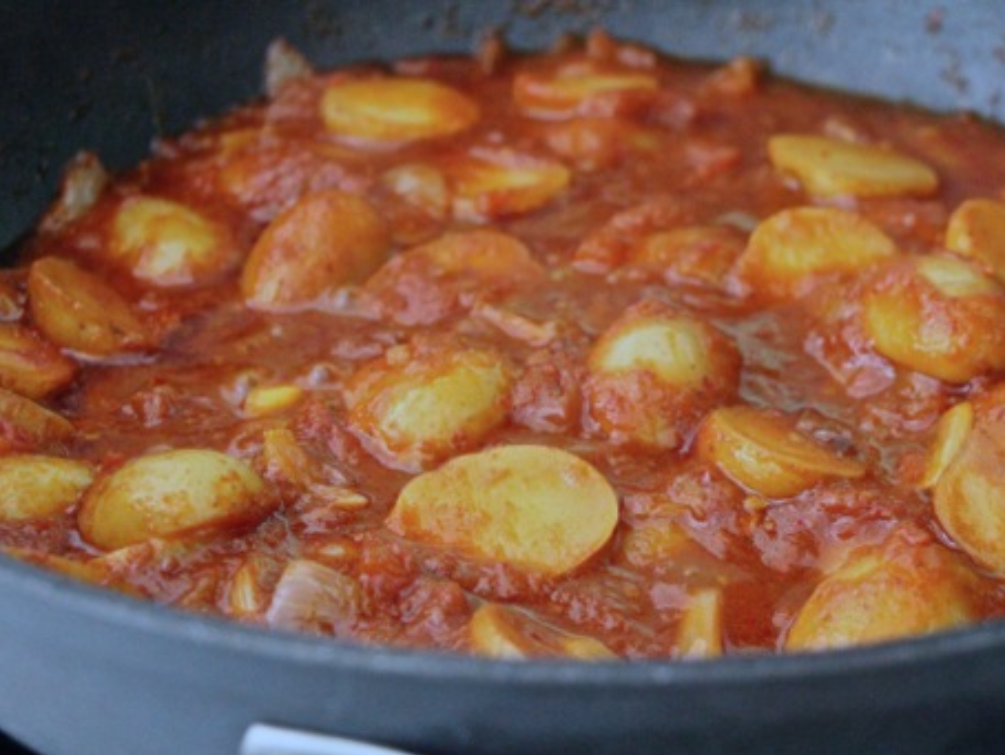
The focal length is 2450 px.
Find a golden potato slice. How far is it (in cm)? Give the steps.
Pixel: (512, 508)
Endpoints: (397, 503), (618, 512)
Size in the image = sqrt((618 - 397)^2 + (512 - 503)^2) = 221 px
Real size: about 4.3 cm
Distance = focal length * real size / size in the image = 2450 * 4.3 / 221 = 47.7 cm
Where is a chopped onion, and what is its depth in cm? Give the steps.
Pixel: (313, 598)
Endpoints: (271, 598), (359, 598)
Size in the image = 359 - 271 = 88 px
Real size: about 1.6 cm
Distance = focal length * real size / size in the image = 2450 * 1.6 / 88 = 44.5 cm
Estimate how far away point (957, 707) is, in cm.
35.9
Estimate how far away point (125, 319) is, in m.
0.543
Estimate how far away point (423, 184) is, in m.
0.596
